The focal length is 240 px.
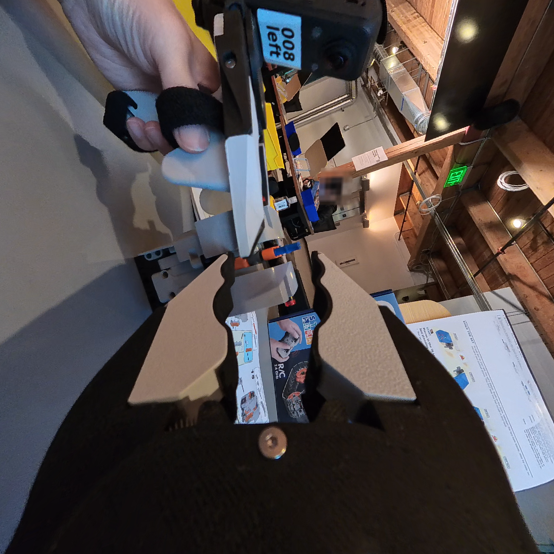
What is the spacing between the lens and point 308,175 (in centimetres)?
267.5

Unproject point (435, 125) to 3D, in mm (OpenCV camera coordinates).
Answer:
(1981, -1891, 2980)

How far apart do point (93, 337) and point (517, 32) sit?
3.90m

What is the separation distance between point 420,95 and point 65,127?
533.6 cm

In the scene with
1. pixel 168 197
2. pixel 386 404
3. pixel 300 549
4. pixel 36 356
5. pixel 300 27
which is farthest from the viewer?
pixel 168 197

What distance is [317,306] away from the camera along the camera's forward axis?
10.9 cm

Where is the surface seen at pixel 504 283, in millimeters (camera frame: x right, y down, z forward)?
(3835, 104, 4059)

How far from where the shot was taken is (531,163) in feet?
8.95

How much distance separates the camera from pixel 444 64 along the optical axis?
7.949ft

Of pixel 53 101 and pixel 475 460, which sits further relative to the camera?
pixel 53 101

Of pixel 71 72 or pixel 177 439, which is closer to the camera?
pixel 177 439

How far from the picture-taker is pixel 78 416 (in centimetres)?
5.9

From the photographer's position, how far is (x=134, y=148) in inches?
7.12

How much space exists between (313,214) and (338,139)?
73.1 cm

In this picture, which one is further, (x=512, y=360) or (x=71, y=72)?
(x=512, y=360)

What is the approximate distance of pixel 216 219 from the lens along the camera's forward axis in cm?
14.9

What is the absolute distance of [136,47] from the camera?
140mm

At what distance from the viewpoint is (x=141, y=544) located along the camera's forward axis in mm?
39

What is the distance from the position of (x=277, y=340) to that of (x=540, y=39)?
3942mm

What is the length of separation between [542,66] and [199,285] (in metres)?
4.30

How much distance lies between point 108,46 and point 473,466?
25.8cm

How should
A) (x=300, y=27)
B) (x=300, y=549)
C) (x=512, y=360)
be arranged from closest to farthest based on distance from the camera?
(x=300, y=549)
(x=300, y=27)
(x=512, y=360)

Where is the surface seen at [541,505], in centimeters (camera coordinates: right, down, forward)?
(328.9, 284.4, 303.2)
